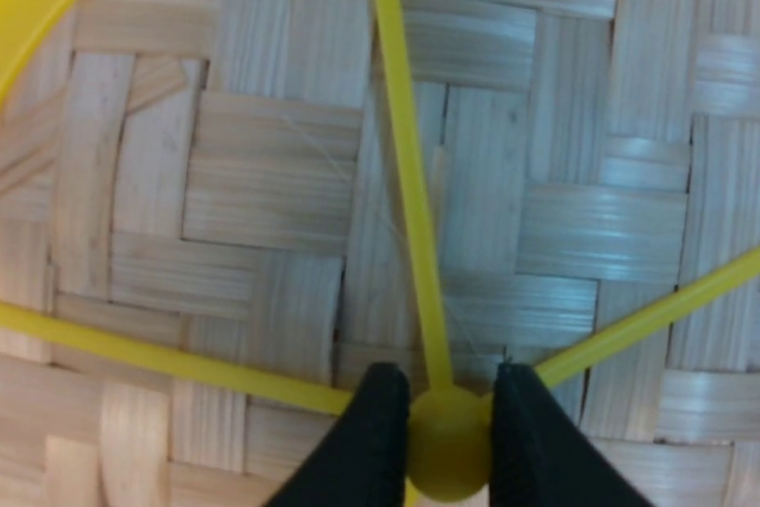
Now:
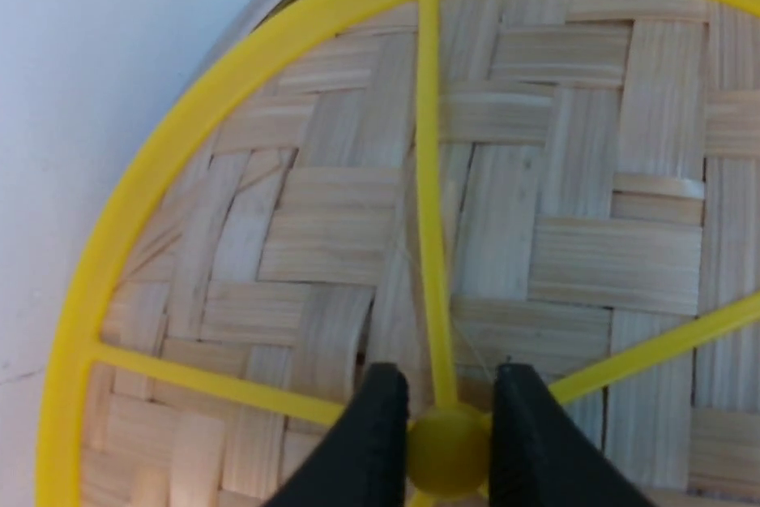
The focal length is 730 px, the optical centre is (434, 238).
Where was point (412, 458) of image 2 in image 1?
on the gripper
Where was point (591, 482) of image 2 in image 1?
on the gripper
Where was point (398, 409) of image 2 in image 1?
on the gripper
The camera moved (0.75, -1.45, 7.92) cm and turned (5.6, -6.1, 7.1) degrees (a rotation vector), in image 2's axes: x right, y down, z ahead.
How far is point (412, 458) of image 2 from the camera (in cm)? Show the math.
In image 1: it moves with the camera, so can't triangulate
Estimated depth: about 11.4 cm
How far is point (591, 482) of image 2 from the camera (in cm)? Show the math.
In image 1: it moves with the camera, so can't triangulate
Estimated depth: about 8.2 cm
